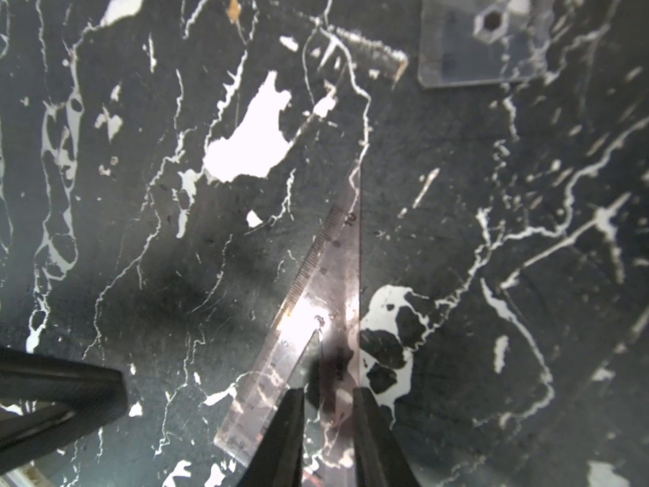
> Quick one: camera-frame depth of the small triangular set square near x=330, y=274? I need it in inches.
3.7
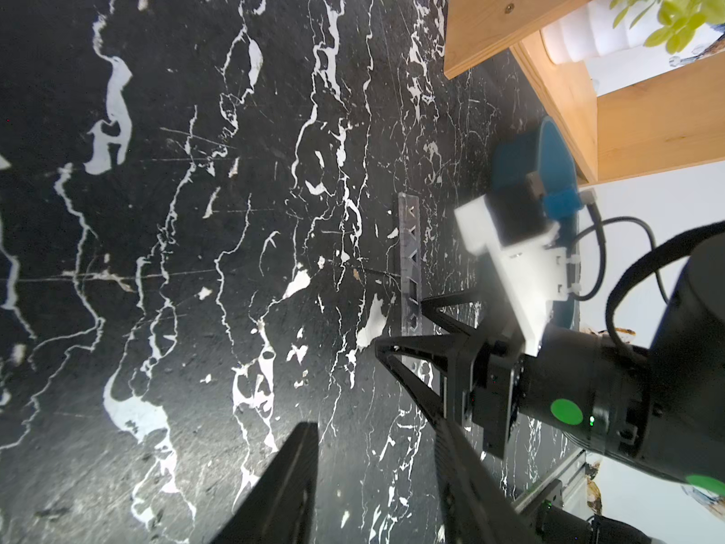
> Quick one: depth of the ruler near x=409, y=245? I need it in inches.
10.8
